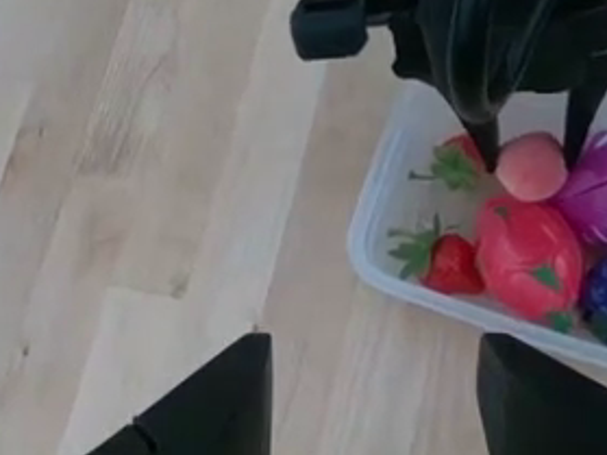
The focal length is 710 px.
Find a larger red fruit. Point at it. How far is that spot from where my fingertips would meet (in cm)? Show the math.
Where the fingertips would meet: pixel (382, 371), depth ~ 11.0 cm
Larger red fruit: pixel (531, 249), depth ~ 31.5 cm
Forward = object depth - fingertip depth = 31.5 - 11.0 = 20.5 cm
Right of the fingertips ~ 8.6 cm
Down from the fingertips ~ -1.9 cm
Total distance = sqrt(forward**2 + right**2 + down**2) = sqrt(20.5**2 + 8.6**2 + (-1.9)**2) = 22.3 cm
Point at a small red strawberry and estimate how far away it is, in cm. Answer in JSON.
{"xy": [434, 251], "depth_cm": 35.1}
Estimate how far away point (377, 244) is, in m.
0.38
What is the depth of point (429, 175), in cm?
38.5
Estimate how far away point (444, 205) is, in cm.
37.9
